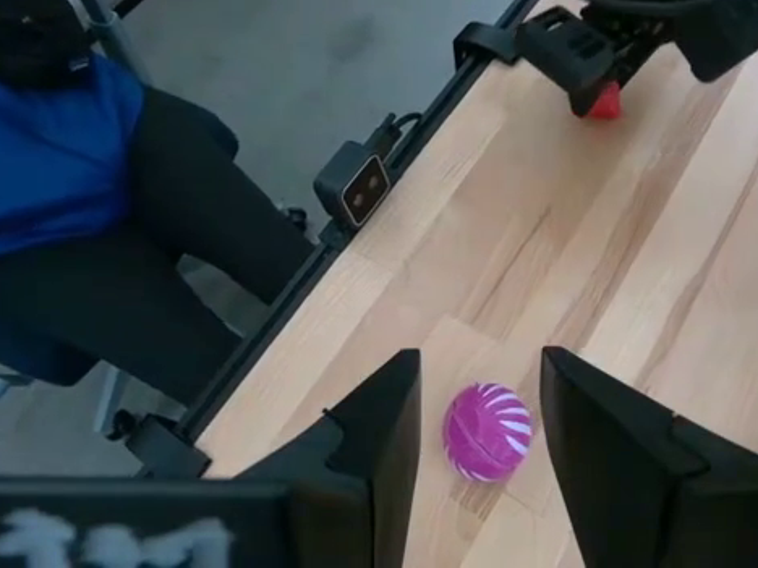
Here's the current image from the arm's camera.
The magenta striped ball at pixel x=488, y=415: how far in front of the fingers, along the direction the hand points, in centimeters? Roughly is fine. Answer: 15 centimeters.
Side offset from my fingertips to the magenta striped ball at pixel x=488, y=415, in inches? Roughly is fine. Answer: 1 inch right.
